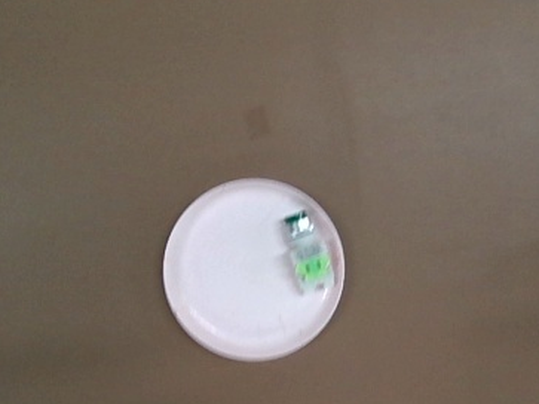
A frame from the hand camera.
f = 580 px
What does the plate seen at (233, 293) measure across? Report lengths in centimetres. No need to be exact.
approx. 19 cm
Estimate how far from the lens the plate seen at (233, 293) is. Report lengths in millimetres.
approx. 608 mm
